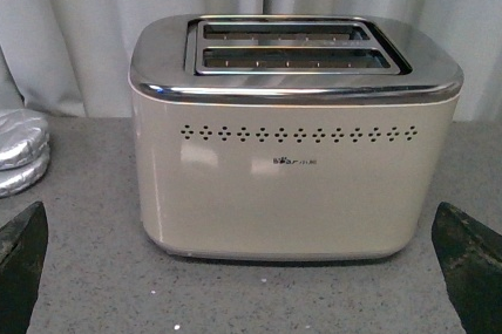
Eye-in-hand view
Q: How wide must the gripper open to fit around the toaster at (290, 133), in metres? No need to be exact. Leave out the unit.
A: 0.23
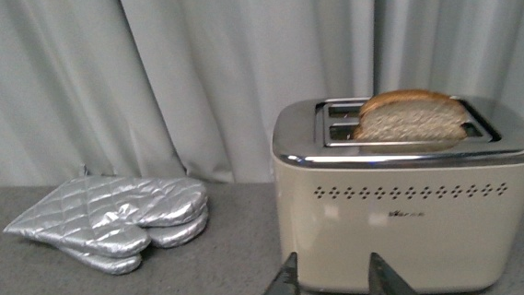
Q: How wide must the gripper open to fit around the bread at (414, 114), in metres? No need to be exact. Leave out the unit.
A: 0.05
